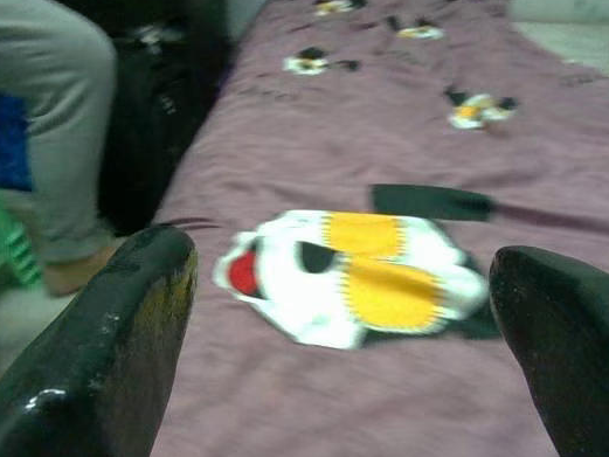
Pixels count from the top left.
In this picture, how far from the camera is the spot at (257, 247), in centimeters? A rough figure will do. About 37 cm.
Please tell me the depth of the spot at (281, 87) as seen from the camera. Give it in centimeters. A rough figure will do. Somewhere near 72 cm.
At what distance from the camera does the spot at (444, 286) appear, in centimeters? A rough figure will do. Looks like 32 cm.
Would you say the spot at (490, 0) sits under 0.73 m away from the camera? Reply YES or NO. NO
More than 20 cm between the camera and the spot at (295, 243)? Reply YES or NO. YES
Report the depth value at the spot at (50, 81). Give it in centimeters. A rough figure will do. About 73 cm from the camera.
